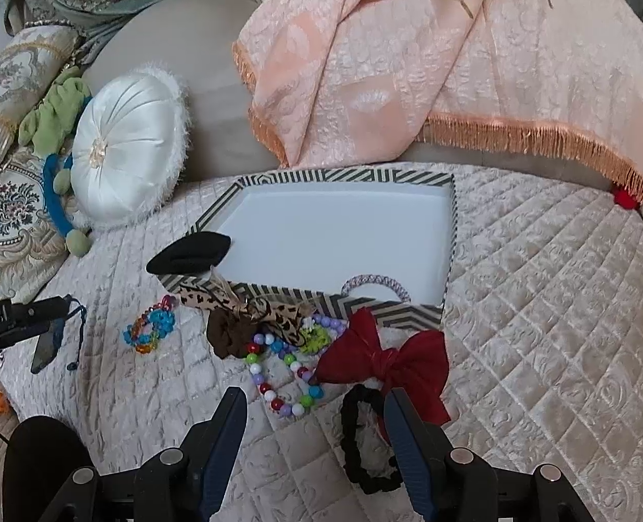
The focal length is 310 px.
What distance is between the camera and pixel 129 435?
222 millimetres

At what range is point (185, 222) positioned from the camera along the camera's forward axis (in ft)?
1.709

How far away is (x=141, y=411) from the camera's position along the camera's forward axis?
23.9 cm

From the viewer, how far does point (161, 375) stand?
0.267 m

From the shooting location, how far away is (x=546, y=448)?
0.147 metres

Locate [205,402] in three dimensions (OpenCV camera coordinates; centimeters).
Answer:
(-10.0, 11.8, 23.6)

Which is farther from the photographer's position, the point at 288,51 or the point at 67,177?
the point at 67,177

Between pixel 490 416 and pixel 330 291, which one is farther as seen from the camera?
pixel 330 291

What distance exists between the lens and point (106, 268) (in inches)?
18.86

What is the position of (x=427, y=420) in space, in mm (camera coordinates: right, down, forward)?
(69, 99, 173)

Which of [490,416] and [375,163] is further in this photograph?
[375,163]

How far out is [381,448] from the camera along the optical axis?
180 mm

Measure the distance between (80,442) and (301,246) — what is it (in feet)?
1.156

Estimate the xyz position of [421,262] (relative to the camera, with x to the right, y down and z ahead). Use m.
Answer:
(0.101, -0.001, 0.309)

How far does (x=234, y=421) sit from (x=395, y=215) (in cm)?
33.4

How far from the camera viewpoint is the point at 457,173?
44.7 centimetres

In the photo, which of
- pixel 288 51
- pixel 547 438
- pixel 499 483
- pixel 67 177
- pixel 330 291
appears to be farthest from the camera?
pixel 67 177

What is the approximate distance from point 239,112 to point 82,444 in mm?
624

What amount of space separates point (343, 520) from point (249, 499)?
6.9 cm

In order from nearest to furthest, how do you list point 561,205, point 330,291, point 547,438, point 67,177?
point 547,438, point 330,291, point 561,205, point 67,177

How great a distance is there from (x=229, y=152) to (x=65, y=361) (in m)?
0.525

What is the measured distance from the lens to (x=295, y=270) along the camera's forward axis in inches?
13.31

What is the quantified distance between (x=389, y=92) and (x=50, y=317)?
1.636 feet
